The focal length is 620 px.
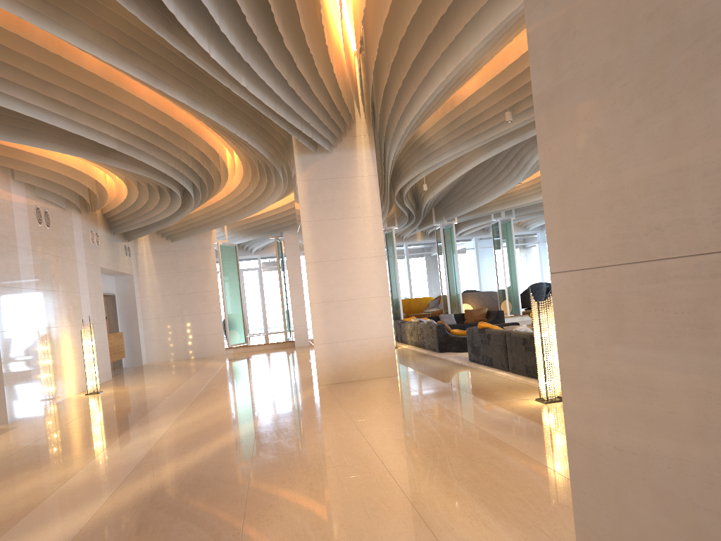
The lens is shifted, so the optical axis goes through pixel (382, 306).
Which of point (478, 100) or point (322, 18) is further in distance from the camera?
point (478, 100)

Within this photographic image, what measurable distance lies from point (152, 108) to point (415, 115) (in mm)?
3453

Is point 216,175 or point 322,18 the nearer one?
point 322,18

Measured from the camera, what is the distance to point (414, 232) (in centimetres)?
2349

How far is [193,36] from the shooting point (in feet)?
16.7

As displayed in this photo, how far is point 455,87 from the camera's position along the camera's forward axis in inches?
320

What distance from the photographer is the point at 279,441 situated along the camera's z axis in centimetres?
582

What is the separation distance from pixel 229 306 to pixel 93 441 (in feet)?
41.1

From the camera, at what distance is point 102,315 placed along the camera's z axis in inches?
559

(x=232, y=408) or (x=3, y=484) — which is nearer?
(x=3, y=484)

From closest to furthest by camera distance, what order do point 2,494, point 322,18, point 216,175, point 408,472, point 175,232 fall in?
point 408,472, point 2,494, point 322,18, point 216,175, point 175,232

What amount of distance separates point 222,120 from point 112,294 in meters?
11.3

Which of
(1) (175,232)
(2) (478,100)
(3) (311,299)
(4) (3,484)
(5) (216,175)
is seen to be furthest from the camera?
(1) (175,232)

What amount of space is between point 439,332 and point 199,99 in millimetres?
6986

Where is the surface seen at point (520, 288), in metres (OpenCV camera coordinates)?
(6.28, -0.82, 28.32)

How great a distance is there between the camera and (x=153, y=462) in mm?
5481

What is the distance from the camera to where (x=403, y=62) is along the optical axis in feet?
22.9

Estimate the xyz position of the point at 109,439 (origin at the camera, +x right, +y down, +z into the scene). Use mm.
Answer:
(-2958, 1446, 6773)

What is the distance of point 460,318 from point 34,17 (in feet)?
44.1

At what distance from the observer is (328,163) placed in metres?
9.54

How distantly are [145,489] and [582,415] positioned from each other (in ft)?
13.8

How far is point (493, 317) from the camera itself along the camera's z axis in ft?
54.2

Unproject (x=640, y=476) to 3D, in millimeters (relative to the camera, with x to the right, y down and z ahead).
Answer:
(421, 277, 1017)
